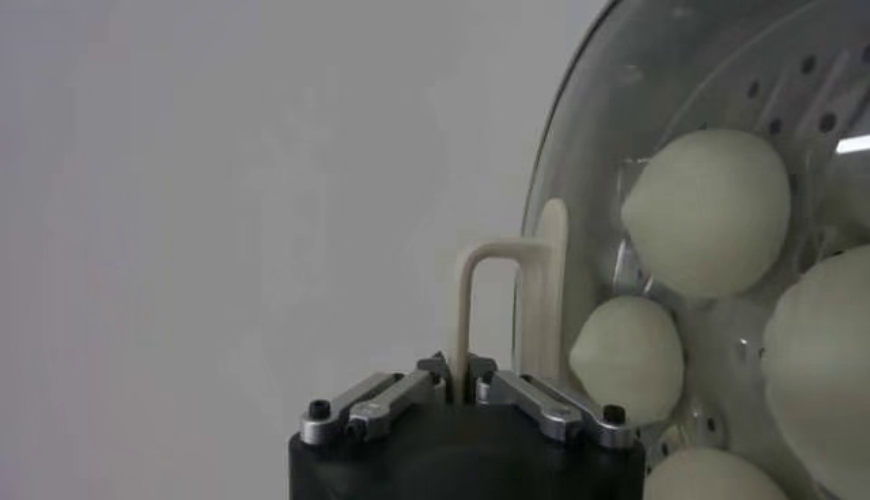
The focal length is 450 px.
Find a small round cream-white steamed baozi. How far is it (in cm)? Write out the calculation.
Location: (708, 201)
Edge pixels: (667, 286), (755, 136)
Size in the image = √((755 - 667)² + (286 - 136)²) = 174 px
Actual size ≈ 7.7 cm
Distance = focal length × actual size / size in the image = 450 × 7.7 / 174 = 19.9 cm
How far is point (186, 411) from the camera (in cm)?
49.9
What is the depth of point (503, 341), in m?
0.512
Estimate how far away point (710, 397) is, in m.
0.223
